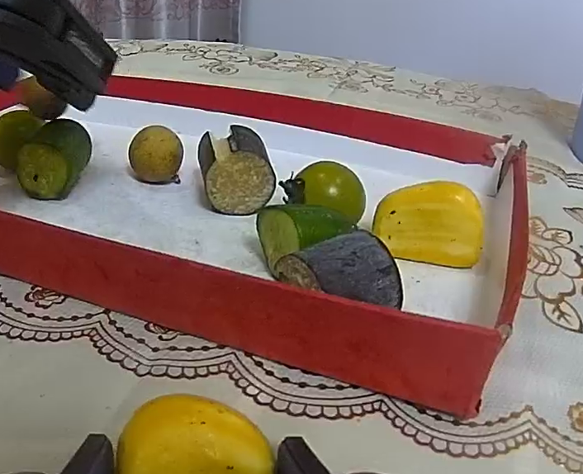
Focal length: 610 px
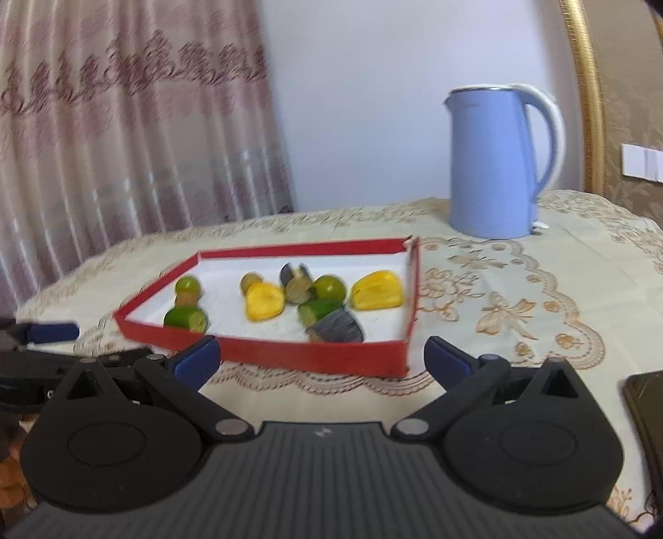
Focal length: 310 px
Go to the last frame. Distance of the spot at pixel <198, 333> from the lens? 24.3 cm.
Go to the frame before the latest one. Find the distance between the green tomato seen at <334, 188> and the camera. 26.6 cm.
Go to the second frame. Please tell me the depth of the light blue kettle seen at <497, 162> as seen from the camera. 37.4 cm.
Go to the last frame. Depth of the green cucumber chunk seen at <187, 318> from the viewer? 27.2 cm.
